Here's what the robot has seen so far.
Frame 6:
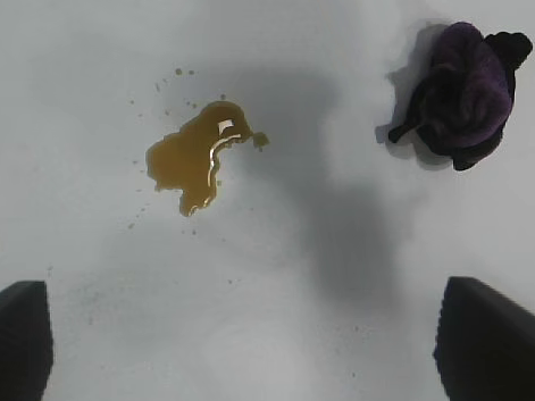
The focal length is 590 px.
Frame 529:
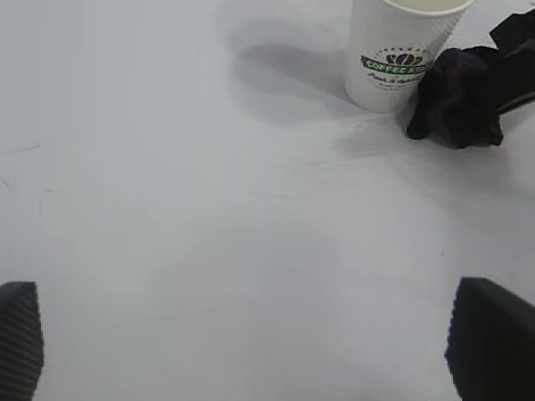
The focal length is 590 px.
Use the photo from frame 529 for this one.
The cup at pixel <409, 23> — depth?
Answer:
377 mm or so.
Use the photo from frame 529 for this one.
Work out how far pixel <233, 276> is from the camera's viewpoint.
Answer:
391 mm, roughly.
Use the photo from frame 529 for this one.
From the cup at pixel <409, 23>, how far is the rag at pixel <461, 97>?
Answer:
Around 84 mm.
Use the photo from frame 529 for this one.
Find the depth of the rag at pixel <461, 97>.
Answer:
432 mm or so.
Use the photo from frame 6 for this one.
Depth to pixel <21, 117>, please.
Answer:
The camera is 274 mm from pixel <21, 117>.
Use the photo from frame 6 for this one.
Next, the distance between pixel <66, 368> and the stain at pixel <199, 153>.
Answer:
Looks like 130 mm.
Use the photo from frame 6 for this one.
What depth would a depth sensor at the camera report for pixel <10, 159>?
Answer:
Looks like 271 mm.
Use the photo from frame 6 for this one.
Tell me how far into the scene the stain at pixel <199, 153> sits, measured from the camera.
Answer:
Estimated at 326 mm.
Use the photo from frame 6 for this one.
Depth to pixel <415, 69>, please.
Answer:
The depth is 419 mm.
